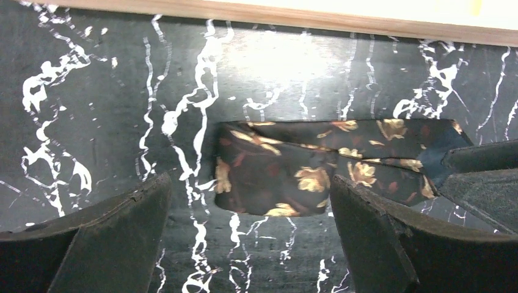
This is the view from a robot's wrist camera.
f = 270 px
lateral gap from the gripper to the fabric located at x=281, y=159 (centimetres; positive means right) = 2.2
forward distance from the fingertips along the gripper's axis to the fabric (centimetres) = 3.6
